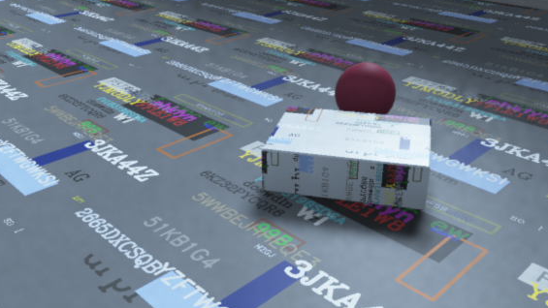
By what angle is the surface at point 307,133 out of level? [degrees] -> around 0°
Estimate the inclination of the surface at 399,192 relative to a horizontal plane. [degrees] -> around 90°
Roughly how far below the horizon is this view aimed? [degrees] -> around 27°
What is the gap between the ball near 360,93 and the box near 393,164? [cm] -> around 2.5 cm
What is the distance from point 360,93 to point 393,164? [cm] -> around 9.0 cm
